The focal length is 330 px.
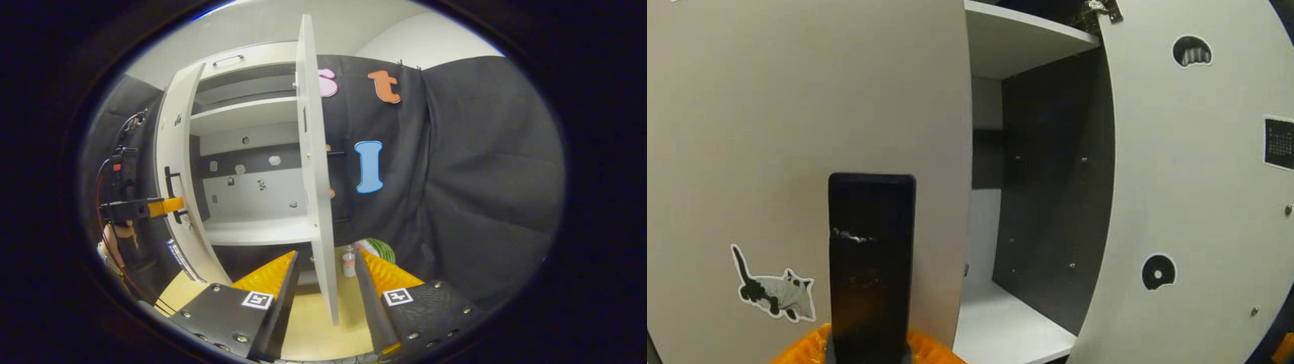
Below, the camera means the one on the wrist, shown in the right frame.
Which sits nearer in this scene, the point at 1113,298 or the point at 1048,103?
the point at 1113,298

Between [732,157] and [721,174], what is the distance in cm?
1.2

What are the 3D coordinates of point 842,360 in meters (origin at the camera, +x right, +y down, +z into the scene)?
(-0.043, 0.080, 0.102)

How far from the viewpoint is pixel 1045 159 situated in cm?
47.1

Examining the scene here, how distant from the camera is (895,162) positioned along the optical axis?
0.133m

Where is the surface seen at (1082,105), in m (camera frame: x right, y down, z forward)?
(0.151, -0.108, 0.394)

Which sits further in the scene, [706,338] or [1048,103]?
[1048,103]

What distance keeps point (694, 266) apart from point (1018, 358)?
0.370 metres

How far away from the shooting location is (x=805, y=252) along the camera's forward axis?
0.131 m

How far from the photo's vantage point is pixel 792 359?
8.8 cm

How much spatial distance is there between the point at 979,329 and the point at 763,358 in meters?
0.344

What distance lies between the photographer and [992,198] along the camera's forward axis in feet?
1.928

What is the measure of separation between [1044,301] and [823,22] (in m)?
0.478

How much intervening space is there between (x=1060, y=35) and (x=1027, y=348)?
430 mm

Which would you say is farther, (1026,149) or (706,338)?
(1026,149)

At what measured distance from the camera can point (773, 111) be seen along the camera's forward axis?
123mm

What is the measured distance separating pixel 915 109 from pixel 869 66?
30 millimetres

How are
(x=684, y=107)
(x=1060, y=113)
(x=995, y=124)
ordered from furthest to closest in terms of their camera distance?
(x=995, y=124) > (x=1060, y=113) > (x=684, y=107)

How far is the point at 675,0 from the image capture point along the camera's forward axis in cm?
10.6

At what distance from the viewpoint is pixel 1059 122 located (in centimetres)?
44.1

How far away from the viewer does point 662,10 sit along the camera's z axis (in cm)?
10.5

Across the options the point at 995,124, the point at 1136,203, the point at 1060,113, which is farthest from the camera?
the point at 995,124

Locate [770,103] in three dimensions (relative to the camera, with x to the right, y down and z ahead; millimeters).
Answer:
(-88, -42, 122)
